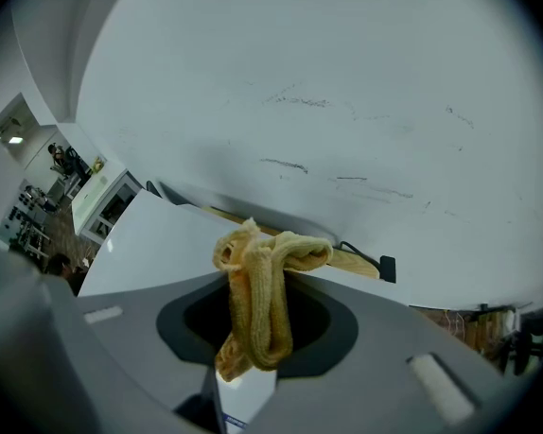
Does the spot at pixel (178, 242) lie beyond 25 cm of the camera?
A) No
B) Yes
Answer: A)
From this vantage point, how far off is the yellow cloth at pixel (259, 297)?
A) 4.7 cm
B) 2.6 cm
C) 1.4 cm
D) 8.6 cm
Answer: D)
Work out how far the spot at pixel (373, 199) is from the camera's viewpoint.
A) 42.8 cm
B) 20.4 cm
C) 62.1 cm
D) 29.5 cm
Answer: B)
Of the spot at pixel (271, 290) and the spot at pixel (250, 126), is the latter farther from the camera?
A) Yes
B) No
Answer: A)
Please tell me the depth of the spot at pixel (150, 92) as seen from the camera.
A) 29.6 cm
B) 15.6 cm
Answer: B)
